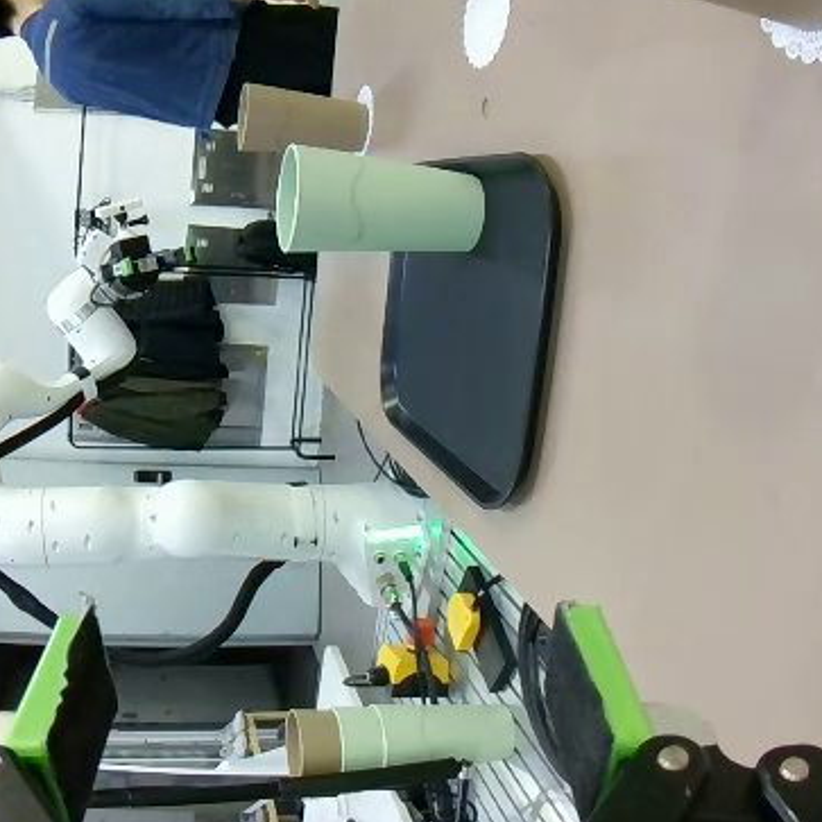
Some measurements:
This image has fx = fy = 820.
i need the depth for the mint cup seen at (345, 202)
23.8 inches.
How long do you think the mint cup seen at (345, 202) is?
6.6 inches.
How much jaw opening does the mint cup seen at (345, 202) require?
2.8 inches.
